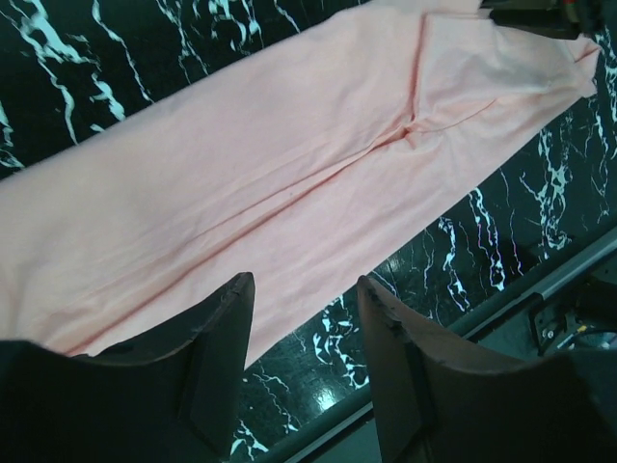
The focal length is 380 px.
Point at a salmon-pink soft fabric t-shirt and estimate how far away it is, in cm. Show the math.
Position in the image: (294, 166)
Endpoints: (234, 65), (347, 288)
Size in pixels = √((347 − 234)² + (288 − 65)²) = 250 px
Actual size ≈ 22.4 cm
Depth = focal length × actual size ÷ size in pixels = 380 × 22.4 ÷ 250 = 34.0 cm
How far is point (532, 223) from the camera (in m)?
0.469
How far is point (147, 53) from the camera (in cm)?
27.9
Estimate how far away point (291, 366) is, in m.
0.364
